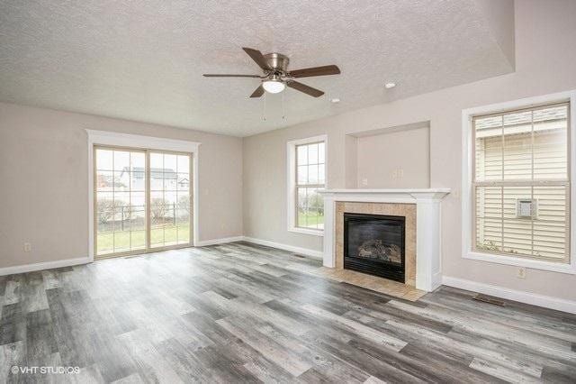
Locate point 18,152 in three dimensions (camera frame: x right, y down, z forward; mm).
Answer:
(-4327, -629, 4496)

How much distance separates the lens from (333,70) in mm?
2588

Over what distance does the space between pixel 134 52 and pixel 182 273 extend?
123 inches

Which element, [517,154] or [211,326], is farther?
[517,154]

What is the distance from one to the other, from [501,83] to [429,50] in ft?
4.31

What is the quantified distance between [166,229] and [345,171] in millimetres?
4060

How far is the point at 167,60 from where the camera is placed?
300 centimetres

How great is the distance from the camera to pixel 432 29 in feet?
8.00

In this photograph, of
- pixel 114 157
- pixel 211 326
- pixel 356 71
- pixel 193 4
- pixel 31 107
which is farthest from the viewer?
pixel 114 157

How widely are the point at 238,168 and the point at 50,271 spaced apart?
421 cm

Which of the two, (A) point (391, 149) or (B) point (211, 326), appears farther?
(A) point (391, 149)

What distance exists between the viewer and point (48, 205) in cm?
474

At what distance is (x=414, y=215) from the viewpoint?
3895mm

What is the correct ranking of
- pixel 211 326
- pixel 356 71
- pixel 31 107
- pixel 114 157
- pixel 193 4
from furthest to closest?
1. pixel 114 157
2. pixel 31 107
3. pixel 356 71
4. pixel 211 326
5. pixel 193 4

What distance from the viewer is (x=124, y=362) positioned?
7.04 feet

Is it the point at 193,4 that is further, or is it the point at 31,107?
the point at 31,107

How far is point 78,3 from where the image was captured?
2.08 metres

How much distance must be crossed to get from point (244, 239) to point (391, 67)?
5.41 meters

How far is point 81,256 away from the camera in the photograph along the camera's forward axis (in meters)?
5.05

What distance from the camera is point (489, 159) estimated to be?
371 cm

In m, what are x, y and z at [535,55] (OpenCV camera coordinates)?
(2.78, -1.53, 3.14)

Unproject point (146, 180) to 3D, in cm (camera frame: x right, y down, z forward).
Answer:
(-297, -24, 586)

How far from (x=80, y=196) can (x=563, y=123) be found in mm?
7184
